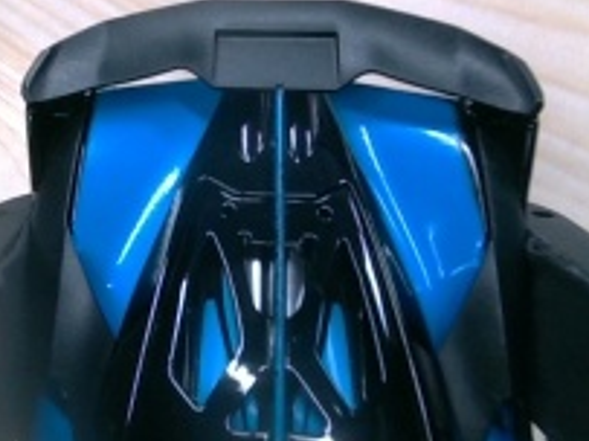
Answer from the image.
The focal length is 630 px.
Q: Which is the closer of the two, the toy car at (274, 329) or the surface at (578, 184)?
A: toy car at (274, 329)
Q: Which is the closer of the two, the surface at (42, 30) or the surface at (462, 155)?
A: surface at (462, 155)
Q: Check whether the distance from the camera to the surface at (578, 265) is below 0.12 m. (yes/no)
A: Yes
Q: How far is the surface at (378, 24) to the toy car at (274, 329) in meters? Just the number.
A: 0.040
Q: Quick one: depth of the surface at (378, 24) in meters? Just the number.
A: 0.080
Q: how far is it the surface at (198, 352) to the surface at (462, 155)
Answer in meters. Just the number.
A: 0.039
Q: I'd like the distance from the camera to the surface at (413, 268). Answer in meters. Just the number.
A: 0.077
